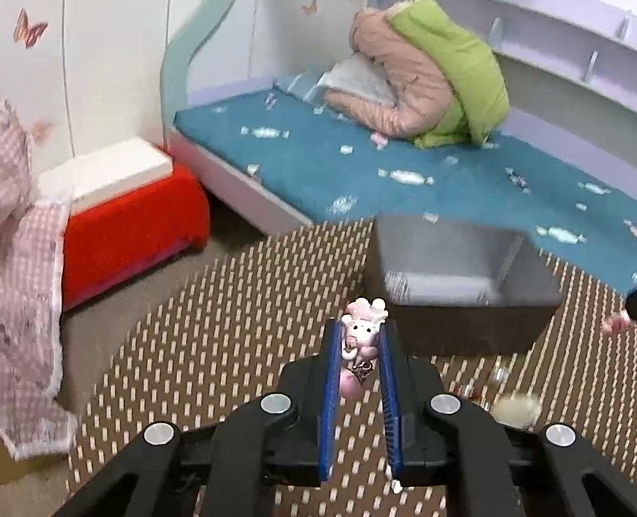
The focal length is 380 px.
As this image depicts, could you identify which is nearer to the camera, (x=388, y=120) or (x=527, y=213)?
(x=527, y=213)

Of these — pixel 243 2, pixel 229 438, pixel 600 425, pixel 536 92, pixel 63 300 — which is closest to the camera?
pixel 229 438

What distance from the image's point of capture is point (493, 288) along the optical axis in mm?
338

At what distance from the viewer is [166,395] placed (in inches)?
9.25

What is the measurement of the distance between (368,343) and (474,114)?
1345mm

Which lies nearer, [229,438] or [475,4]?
[229,438]

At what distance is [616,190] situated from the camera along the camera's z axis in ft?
4.063

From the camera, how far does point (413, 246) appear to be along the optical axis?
1.046 ft

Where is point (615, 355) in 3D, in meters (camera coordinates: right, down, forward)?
(0.285, 0.101, 0.275)

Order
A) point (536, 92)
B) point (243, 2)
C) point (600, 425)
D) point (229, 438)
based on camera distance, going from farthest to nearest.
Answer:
point (536, 92)
point (243, 2)
point (600, 425)
point (229, 438)

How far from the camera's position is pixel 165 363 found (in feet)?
0.834

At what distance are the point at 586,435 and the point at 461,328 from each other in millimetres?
144

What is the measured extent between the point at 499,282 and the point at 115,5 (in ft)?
4.411

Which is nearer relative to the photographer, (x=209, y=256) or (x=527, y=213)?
(x=527, y=213)

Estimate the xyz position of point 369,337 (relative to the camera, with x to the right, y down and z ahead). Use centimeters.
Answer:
(1.7, 2.7, 12.5)

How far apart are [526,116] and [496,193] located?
673 mm

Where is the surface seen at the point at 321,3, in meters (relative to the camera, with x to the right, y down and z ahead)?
(-0.014, -1.197, 1.490)

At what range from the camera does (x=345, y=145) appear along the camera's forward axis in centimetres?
123.1

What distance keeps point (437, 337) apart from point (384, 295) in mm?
57

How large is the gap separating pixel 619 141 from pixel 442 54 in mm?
860

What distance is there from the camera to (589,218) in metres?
1.025

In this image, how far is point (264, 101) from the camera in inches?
57.72

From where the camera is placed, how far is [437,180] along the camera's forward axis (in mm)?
1108
